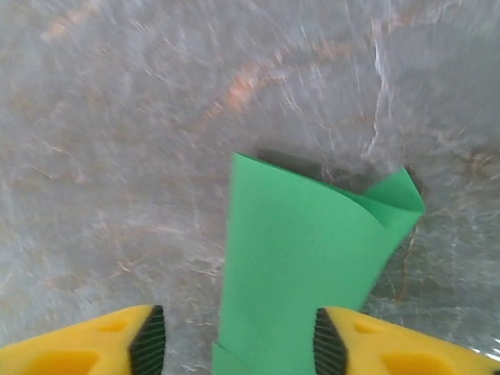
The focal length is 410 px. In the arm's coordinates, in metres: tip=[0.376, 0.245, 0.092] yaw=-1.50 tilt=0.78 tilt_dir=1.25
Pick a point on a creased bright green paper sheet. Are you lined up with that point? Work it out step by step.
Creased bright green paper sheet: pixel (311, 244)
Going straight down, the gripper lands at: (361, 250)
Gap right in the image ≈ -0.018 m
Gap up in the image ≈ -0.003 m
Image right, in the arm's axes = (cos(yaw), sin(yaw)) = (cos(-1.50), sin(-1.50)) = (0.071, -0.997)
Image up, in the arm's axes = (-sin(yaw), cos(yaw)) = (0.997, 0.071)
Move = gap right × image right + gap up × image up = -0.018 × (0.071, -0.997) + (-0.003) × (0.997, 0.071) = (-0.004, 0.018) m
Target = tip + move = (0.376, 0.245) + (-0.004, 0.018) = (0.372, 0.263) m
Distance to move = √((-0.004)² + 0.018²) = 0.018 m
Lined up (within 0.02 m)? 0.018 < 0.02, so yes
